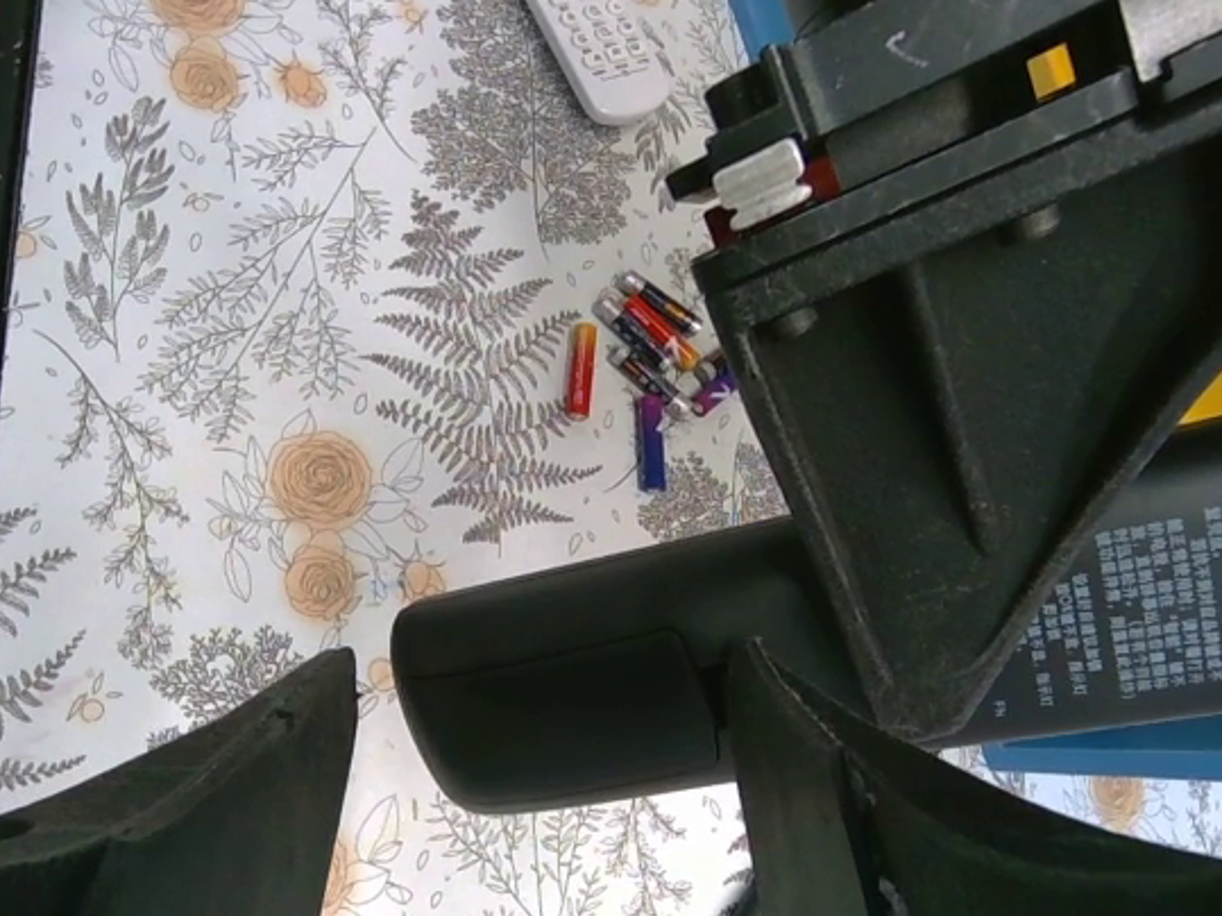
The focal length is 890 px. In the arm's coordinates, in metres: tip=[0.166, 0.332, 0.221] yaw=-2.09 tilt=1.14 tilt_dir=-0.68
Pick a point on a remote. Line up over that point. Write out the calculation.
Remote: pixel (601, 46)
Going straight down, the gripper lands at: (522, 674)
Offset right in the image ≈ 0.088 m
Offset up in the image ≈ 0.308 m
Image right, in the arm's axes = (cos(yaw), sin(yaw)) = (cos(-2.09), sin(-2.09)) = (-0.496, -0.868)
Image up, in the arm's axes = (-sin(yaw), cos(yaw)) = (0.868, -0.496)
Move = offset right · image right + offset up · image up = 0.088 · (-0.496, -0.868) + 0.308 · (0.868, -0.496) = (0.224, -0.229) m
New position = tip + move = (0.166, 0.332) + (0.224, -0.229) = (0.390, 0.103) m
Distance to move = √(0.224² + (-0.229)²) = 0.320 m
Lined up before moving (within 0.02 m)? 0.320 ≥ 0.02, so no
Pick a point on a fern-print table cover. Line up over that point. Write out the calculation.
Fern-print table cover: pixel (325, 225)
Going straight down, the gripper lands at: (522, 674)
Offset right in the image ≈ -0.027 m
Offset up in the image ≈ 0.203 m
Image right, in the arm's axes = (cos(yaw), sin(yaw)) = (cos(-2.09), sin(-2.09)) = (-0.496, -0.868)
Image up, in the arm's axes = (-sin(yaw), cos(yaw)) = (0.868, -0.496)
Move = offset right · image right + offset up · image up = -0.027 · (-0.496, -0.868) + 0.203 · (0.868, -0.496) = (0.190, -0.077) m
New position = tip + move = (0.166, 0.332) + (0.190, -0.077) = (0.356, 0.255) m
Distance to move = √(0.190² + (-0.077)²) = 0.205 m
Lined up before moving (within 0.02 m)? 0.205 ≥ 0.02, so no
